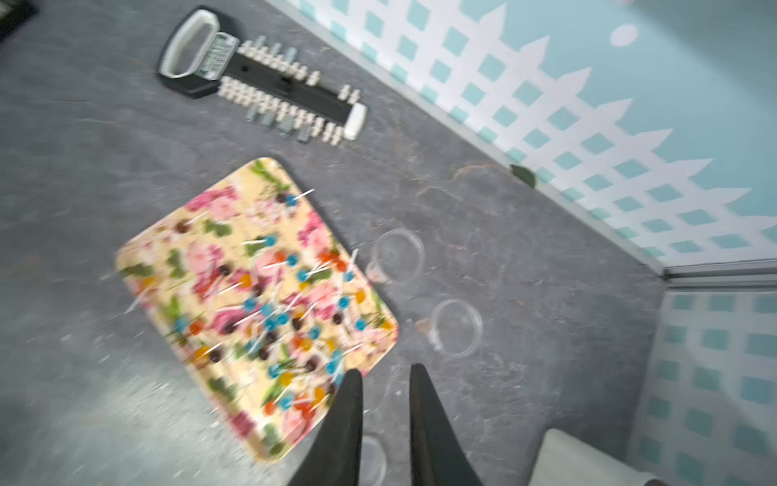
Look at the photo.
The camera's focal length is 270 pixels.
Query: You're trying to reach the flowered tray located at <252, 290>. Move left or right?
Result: left
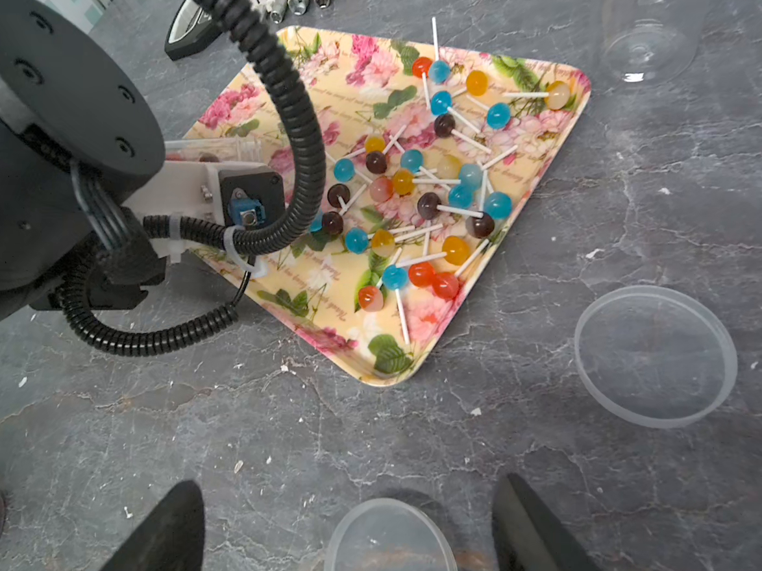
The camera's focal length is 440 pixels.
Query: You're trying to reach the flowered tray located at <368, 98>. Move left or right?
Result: right
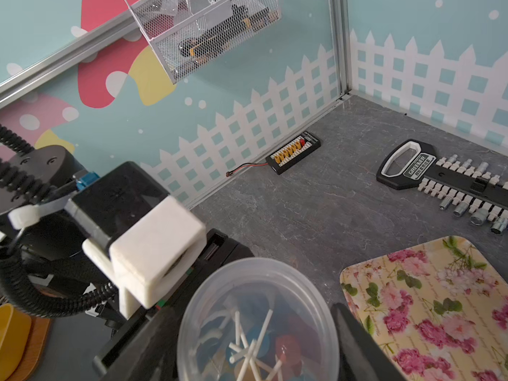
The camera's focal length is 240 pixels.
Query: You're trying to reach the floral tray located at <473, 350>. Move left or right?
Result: right
